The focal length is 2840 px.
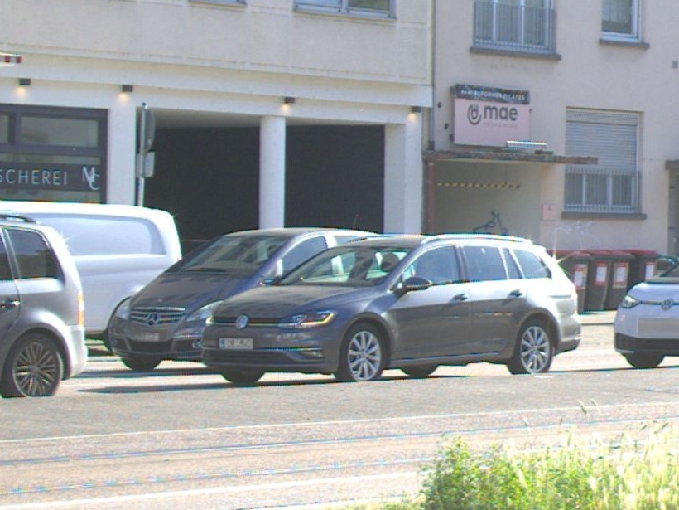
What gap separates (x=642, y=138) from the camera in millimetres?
51215

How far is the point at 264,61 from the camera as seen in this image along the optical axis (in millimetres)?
43172

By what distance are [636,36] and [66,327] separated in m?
28.4

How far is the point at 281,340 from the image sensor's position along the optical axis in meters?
26.8

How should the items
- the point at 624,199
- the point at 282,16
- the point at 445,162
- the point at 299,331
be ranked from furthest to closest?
the point at 624,199 → the point at 445,162 → the point at 282,16 → the point at 299,331

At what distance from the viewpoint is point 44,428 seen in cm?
1950

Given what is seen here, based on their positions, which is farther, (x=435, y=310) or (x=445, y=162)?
(x=445, y=162)

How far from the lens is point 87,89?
4128 cm

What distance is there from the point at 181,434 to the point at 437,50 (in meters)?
27.6

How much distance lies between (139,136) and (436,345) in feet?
49.6

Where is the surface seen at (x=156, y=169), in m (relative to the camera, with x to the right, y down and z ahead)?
(-2.71, -1.26, 42.25)

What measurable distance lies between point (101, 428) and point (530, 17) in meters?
30.2

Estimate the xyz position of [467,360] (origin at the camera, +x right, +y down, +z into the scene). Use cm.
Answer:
(128, 104, 2830)

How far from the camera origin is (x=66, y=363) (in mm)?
23937

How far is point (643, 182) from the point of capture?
51690 mm

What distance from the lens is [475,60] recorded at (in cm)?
4754

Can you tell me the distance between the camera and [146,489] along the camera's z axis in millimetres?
15098

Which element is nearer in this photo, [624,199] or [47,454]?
[47,454]

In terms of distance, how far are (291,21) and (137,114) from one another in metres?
3.11

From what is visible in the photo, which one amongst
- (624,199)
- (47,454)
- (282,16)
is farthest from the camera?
(624,199)

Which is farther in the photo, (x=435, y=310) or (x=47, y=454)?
(x=435, y=310)

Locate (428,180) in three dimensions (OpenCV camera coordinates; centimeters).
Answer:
(147, -123, 4684)

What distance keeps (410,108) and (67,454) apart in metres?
29.1
